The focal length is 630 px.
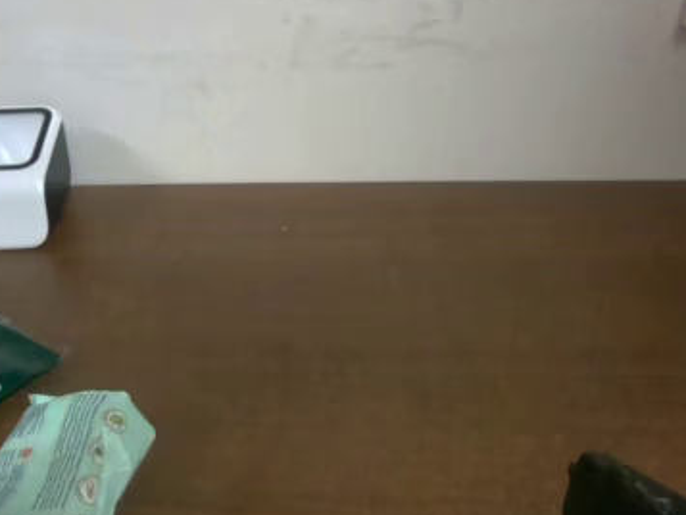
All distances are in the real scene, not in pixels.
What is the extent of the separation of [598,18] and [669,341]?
303 millimetres

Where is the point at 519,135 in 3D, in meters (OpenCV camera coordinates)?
(0.165, -0.117, 0.629)

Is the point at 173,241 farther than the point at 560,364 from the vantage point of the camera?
Yes

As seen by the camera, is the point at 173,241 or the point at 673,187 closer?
the point at 173,241

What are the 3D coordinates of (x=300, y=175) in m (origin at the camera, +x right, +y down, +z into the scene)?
(-0.044, -0.082, 0.629)

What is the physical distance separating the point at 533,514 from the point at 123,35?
1.617 feet

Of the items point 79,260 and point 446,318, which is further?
point 79,260

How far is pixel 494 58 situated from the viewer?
589 mm

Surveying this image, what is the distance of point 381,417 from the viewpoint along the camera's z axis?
0.348 meters

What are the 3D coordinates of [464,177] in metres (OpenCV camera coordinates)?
(0.117, -0.079, 0.646)

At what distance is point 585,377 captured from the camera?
1.272 feet

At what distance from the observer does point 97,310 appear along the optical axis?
0.420m

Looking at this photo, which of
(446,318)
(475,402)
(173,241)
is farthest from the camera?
(173,241)

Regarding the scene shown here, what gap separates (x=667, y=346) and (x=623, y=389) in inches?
2.34

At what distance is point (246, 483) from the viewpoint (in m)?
0.301

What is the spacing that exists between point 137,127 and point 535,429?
442 millimetres

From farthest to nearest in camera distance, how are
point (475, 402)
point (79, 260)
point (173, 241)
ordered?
point (173, 241), point (79, 260), point (475, 402)

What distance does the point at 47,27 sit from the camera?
1.749 ft

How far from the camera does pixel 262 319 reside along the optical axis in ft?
1.382

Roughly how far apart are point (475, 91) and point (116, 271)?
0.366 meters

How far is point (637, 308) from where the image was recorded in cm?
45.8

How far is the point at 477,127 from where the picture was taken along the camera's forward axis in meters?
0.620

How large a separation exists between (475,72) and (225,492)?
44.6 centimetres
